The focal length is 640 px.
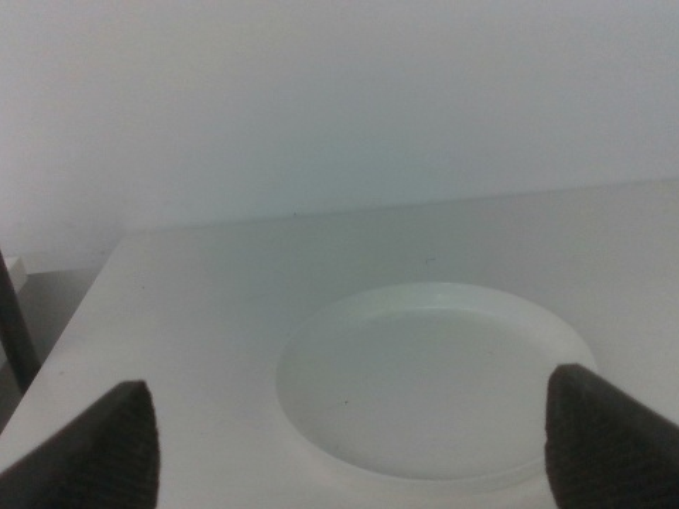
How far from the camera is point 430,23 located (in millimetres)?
567

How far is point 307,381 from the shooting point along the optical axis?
0.396 meters

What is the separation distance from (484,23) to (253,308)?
323 millimetres

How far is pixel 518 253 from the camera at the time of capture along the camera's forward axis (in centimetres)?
53.8

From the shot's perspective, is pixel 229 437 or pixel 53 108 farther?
pixel 53 108

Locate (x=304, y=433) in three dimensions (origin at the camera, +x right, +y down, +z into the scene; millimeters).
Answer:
(-19, 98, 351)

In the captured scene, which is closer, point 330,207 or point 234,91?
point 234,91

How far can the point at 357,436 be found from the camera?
0.352 metres

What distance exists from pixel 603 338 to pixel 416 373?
127 mm

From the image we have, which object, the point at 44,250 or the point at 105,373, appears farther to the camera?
the point at 44,250

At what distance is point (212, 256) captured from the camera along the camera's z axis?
1.938ft

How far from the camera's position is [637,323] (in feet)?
1.415

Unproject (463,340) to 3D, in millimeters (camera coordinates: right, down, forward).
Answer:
(82, 57, 425)

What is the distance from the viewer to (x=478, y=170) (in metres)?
0.629

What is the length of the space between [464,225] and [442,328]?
0.602 ft

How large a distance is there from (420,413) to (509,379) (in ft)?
0.201

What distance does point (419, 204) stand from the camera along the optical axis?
64.7 centimetres
